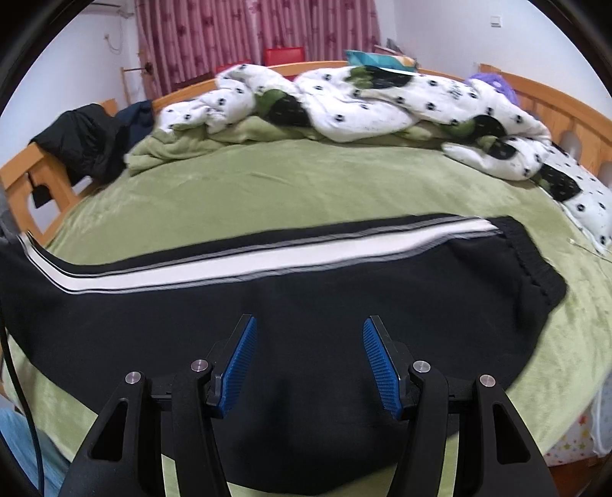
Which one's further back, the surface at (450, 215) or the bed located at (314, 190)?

bed located at (314, 190)

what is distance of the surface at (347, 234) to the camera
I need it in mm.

277

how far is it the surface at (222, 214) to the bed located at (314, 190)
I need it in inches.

6.6

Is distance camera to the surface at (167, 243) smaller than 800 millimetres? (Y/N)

Y

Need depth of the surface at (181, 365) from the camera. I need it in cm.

16.4

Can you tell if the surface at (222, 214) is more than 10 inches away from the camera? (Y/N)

Y

